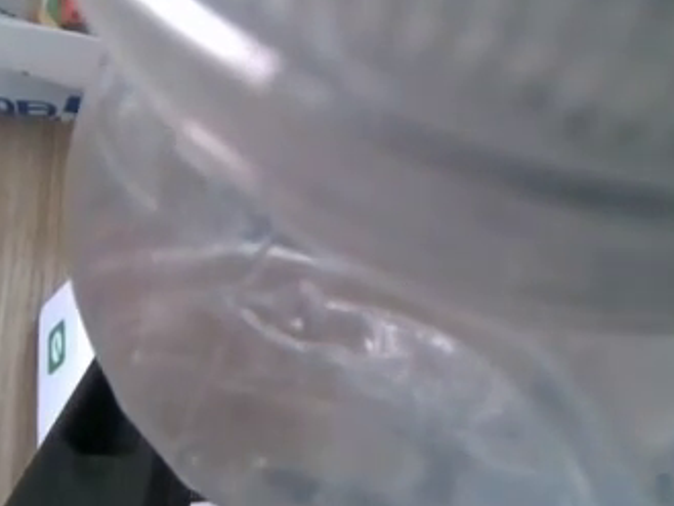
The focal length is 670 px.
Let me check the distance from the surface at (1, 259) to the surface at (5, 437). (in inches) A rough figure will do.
roughly 3 in
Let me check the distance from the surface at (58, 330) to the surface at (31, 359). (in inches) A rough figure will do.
roughly 1 in
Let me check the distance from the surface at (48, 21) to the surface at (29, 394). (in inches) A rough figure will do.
roughly 7 in
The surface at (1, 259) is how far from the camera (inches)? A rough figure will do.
roughly 11 in
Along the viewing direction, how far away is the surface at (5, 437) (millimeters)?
roughly 251 mm
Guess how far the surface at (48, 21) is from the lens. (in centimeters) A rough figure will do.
roughly 33 cm
